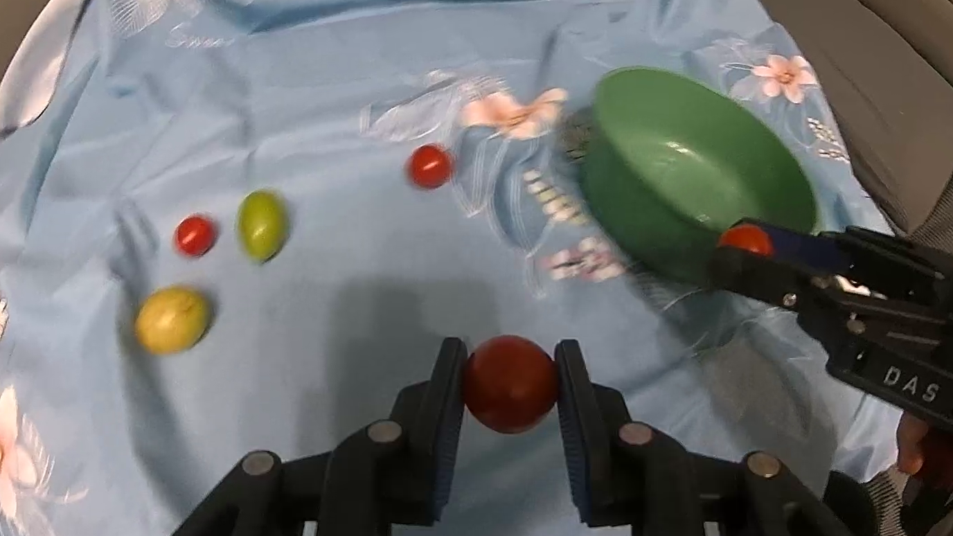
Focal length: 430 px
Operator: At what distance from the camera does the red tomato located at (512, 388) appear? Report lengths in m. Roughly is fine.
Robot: It's roughly 0.10 m from the lens.
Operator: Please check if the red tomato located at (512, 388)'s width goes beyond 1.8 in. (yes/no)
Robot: No.
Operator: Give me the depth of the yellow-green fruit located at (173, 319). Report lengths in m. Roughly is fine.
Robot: The yellow-green fruit located at (173, 319) sits about 0.17 m away.
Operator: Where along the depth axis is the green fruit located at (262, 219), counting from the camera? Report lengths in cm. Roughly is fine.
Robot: Depth: 22 cm.
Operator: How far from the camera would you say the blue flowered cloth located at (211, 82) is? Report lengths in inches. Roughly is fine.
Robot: It's 11 in away.
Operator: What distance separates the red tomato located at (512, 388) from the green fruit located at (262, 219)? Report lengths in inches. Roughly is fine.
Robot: They're about 8 in apart.
